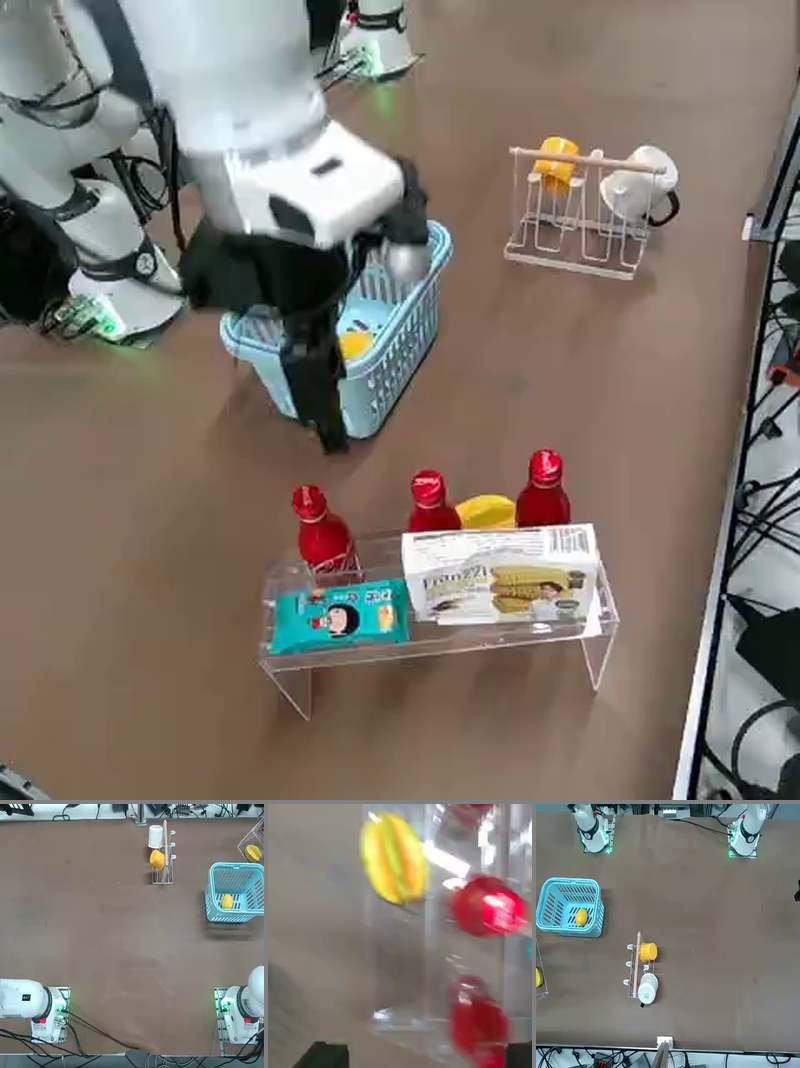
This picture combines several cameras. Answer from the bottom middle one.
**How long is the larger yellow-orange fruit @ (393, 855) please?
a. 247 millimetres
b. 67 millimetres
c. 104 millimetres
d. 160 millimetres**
c

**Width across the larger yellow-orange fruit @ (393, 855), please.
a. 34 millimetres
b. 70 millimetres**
b

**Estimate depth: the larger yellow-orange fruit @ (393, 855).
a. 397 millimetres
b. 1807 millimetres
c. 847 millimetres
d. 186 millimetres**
a

